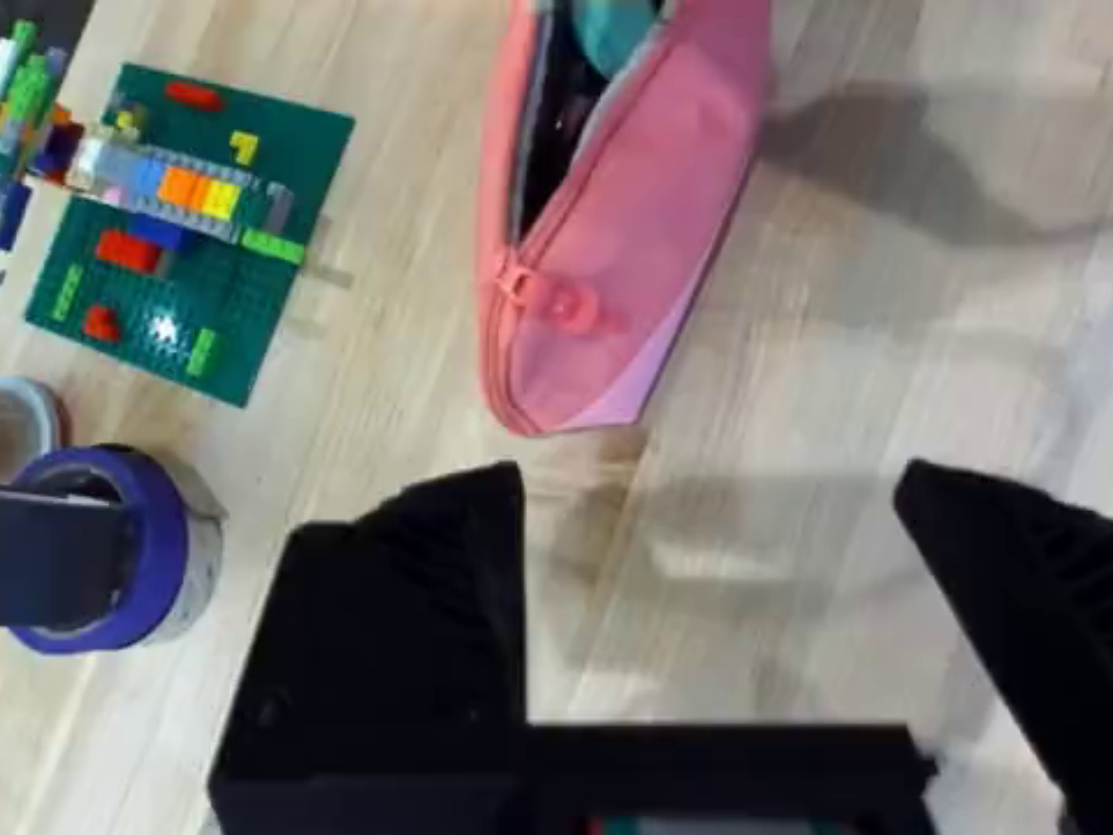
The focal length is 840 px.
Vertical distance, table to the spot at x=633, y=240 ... 6.6 centimetres
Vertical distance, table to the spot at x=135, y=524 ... 5.3 centimetres
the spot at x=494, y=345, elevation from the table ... 8.1 centimetres
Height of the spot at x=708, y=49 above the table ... 7.8 centimetres
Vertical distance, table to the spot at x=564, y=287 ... 8.5 centimetres
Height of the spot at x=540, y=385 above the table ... 5.2 centimetres
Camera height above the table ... 36.7 centimetres
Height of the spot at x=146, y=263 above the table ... 2.3 centimetres
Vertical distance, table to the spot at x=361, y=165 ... 0.0 centimetres
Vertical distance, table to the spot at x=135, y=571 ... 5.1 centimetres
